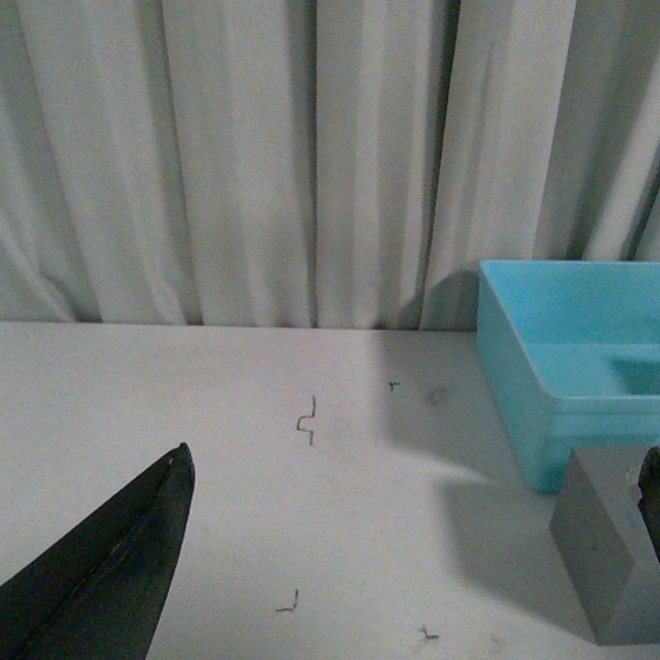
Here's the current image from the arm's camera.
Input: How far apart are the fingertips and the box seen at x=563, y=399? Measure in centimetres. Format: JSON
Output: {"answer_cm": 30.0}
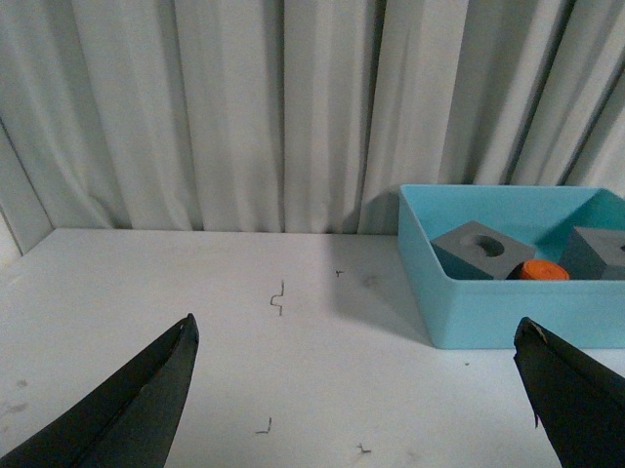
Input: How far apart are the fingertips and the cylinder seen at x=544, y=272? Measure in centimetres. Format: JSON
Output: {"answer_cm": 40.9}
